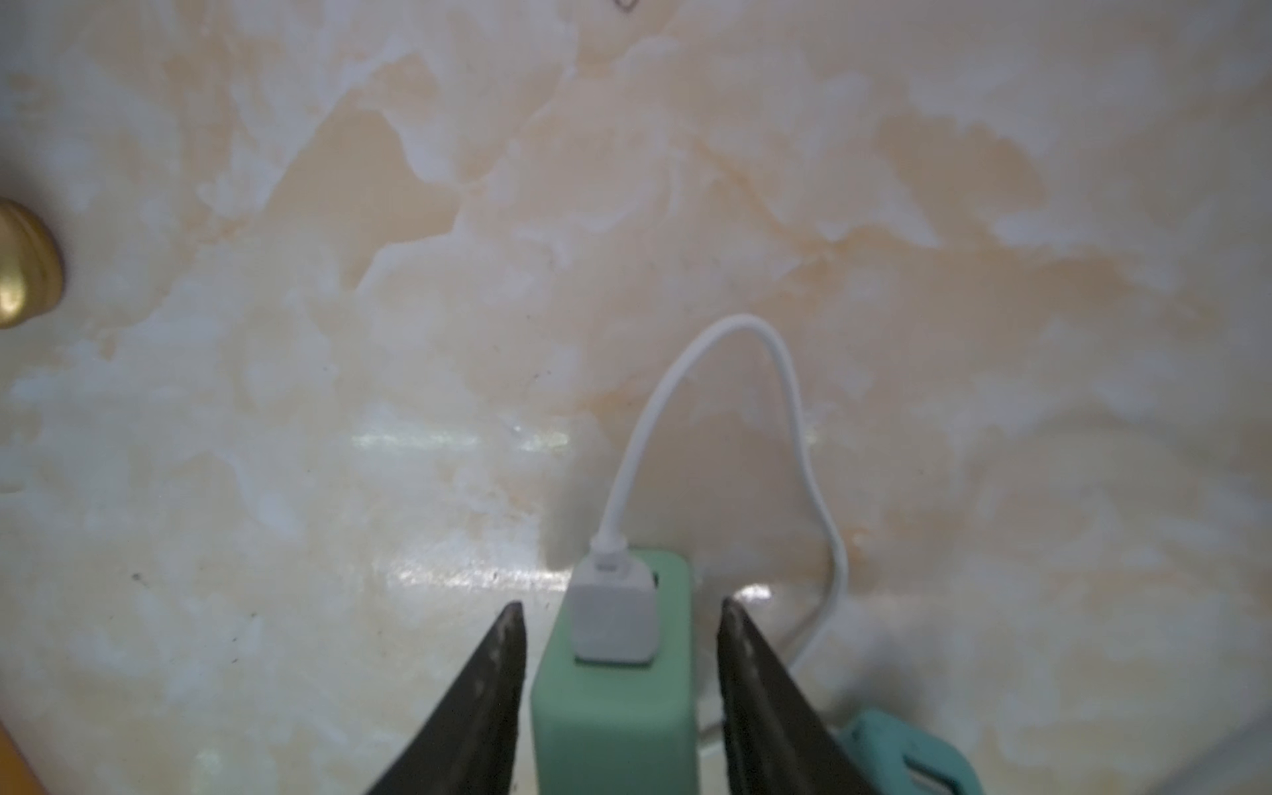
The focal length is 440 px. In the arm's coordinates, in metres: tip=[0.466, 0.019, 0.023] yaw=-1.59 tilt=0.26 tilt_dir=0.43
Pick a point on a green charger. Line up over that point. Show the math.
Green charger: pixel (612, 717)
Going straight down, the gripper lands at: (624, 635)
Offset right in the image ≈ 0.002 m
Offset up in the image ≈ 0.010 m (measured in the arm's xy plane; from this camera angle, the point appears below the landing spot)
Image right, in the arm's axes = (cos(yaw), sin(yaw)) = (cos(-1.59), sin(-1.59)) = (-0.019, -1.000)
Image up, in the arm's axes = (-sin(yaw), cos(yaw)) = (1.000, -0.019)
Move = offset right * image right + offset up * image up = 0.002 * (-0.019, -1.000) + 0.010 * (1.000, -0.019) = (0.010, -0.002) m
New position = tip + move = (0.466, 0.019) + (0.010, -0.002) = (0.476, 0.017) m
Distance to move = sqrt(0.010^2 + (-0.002)^2) = 0.010 m
Already lined up (within 0.02 m)? 0.010 < 0.02, so yes
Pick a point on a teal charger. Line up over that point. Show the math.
Teal charger: pixel (909, 760)
Going straight down, the gripper lands at: (624, 635)
Offset right in the image ≈ 0.057 m
Offset up in the image ≈ -0.017 m
Image right, in the arm's axes = (cos(yaw), sin(yaw)) = (cos(-1.59), sin(-1.59)) = (-0.019, -1.000)
Image up, in the arm's axes = (-sin(yaw), cos(yaw)) = (1.000, -0.019)
Move = offset right * image right + offset up * image up = 0.057 * (-0.019, -1.000) + (-0.017) * (1.000, -0.019) = (-0.018, -0.057) m
New position = tip + move = (0.466, 0.019) + (-0.018, -0.057) = (0.448, -0.038) m
Distance to move = sqrt((-0.018)^2 + (-0.057)^2) = 0.060 m
Already lined up (within 0.02 m)? 0.060 >= 0.02, so no
